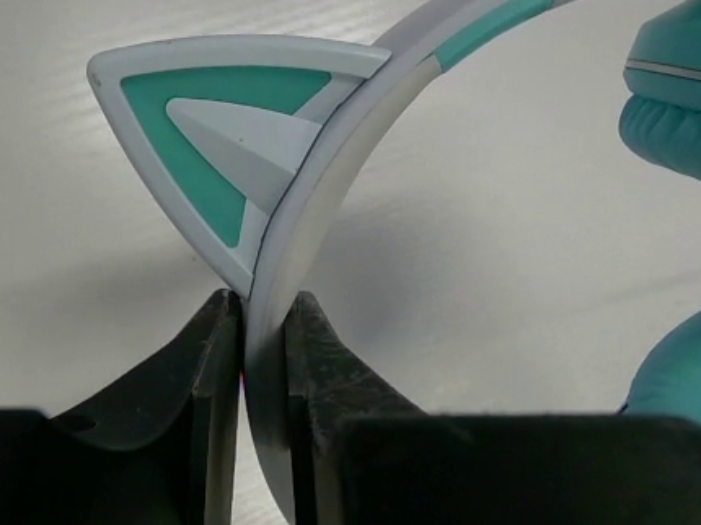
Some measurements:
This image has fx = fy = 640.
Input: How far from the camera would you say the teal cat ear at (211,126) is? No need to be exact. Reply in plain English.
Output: 4 in, roughly.
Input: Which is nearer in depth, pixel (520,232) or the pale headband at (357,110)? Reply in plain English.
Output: The pale headband at (357,110), by the look of it.
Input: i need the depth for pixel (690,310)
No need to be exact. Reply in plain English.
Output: Close to 14 in.
